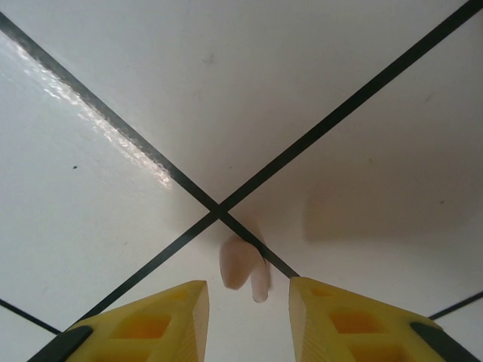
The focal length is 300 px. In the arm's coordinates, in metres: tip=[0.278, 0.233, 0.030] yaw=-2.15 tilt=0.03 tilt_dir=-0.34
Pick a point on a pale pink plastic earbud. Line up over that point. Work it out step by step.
Pale pink plastic earbud: at (241, 264)
Where the gripper would land: (247, 273)
Gap right in the picture ~ -0.002 m
Gap up in the picture ~ 0.003 m
Picture right, in the arm's axes = (cos(yaw), sin(yaw)) = (cos(-2.15), sin(-2.15)) = (-0.547, -0.837)
Picture up, in the arm's axes = (-sin(yaw), cos(yaw)) = (0.837, -0.547)
Move = gap right * picture right + gap up * picture up = -0.002 * (-0.547, -0.837) + 0.003 * (0.837, -0.547) = (0.004, 0.000) m
New position = tip + move = (0.278, 0.233) + (0.004, 0.000) = (0.282, 0.233) m
Length of the move = sqrt(0.004**2 + 0.000**2) = 0.004 m
Lined up before moving (within 0.02 m)? 0.004 < 0.02, so yes
